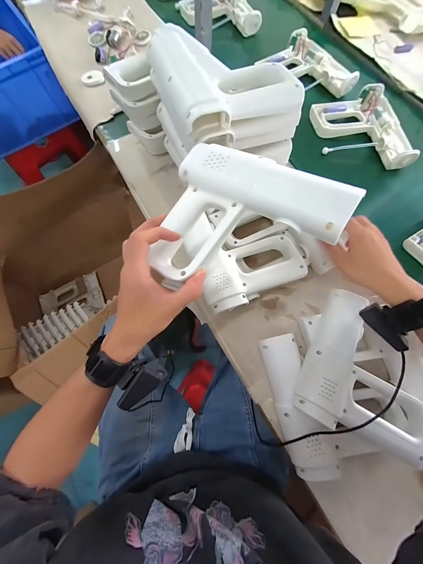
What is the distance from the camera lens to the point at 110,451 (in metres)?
0.472

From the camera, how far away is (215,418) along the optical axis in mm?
506

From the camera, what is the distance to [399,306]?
302 millimetres

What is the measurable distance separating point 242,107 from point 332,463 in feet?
1.730

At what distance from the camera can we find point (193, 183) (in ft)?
0.963

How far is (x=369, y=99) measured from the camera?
0.573m

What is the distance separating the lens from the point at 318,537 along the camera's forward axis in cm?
27.8

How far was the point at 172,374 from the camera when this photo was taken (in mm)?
1098

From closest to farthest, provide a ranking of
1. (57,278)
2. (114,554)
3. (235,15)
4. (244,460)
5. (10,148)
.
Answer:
(114,554) → (244,460) → (235,15) → (10,148) → (57,278)

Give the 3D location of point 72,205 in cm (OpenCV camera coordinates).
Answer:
(-56.0, -30.9, 93.1)

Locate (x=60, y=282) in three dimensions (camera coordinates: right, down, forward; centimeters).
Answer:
(-76.6, 0.3, 117.7)

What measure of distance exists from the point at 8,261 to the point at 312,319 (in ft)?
3.665

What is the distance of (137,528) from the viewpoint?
323 millimetres

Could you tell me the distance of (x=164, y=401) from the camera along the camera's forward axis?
0.545 metres

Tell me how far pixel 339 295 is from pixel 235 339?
0.195 metres

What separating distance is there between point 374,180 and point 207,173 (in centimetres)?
51.1

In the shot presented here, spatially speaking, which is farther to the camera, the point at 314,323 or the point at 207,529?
the point at 314,323

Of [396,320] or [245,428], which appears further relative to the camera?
[245,428]

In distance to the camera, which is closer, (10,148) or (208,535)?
(208,535)

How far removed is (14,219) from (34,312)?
0.515 m

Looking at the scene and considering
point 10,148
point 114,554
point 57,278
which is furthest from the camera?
point 57,278

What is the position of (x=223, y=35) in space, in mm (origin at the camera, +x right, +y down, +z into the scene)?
(37, -749, 704)

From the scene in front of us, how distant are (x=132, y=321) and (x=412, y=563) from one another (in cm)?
36.8
